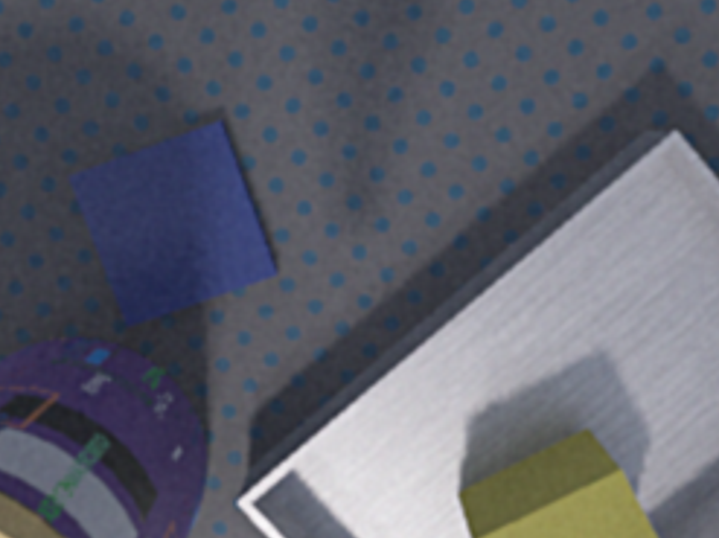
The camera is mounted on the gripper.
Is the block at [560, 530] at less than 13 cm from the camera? No
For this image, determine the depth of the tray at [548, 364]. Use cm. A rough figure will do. 26 cm from the camera.
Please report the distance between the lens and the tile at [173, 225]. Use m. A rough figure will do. About 0.25 m.
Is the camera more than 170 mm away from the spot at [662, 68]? Yes
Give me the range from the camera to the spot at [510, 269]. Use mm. The depth is 234 mm.
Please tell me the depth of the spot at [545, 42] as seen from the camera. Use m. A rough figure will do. Somewhere near 0.25 m.
